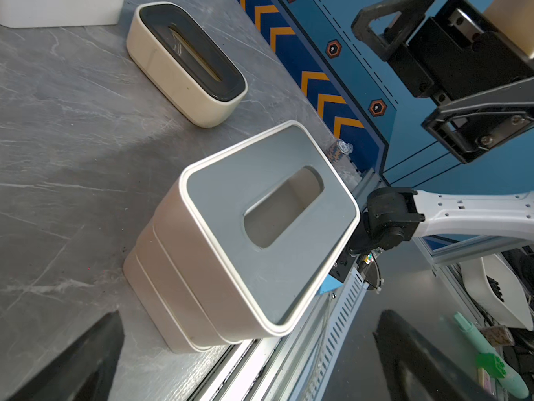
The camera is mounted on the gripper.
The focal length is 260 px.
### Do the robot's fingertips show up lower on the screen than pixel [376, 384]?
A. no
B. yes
A.

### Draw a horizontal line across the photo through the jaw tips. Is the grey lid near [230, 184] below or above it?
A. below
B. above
B.

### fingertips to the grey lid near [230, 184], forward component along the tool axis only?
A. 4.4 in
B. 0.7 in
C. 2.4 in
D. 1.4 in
A.

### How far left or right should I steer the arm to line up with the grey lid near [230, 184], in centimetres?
1.7 cm left

